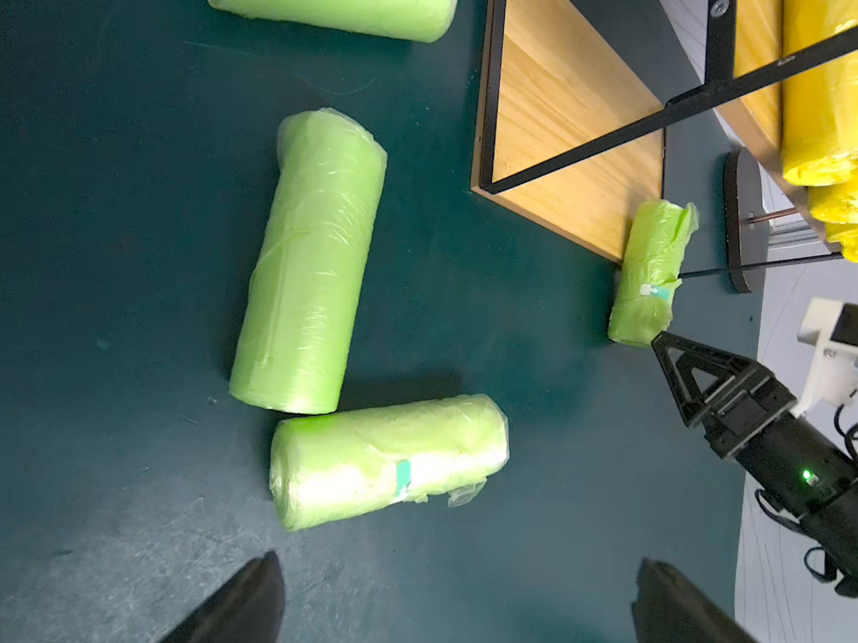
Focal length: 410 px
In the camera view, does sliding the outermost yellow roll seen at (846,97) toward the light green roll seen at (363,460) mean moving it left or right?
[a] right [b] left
[b]
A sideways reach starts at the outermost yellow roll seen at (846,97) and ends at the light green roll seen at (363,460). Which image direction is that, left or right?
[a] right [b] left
[b]
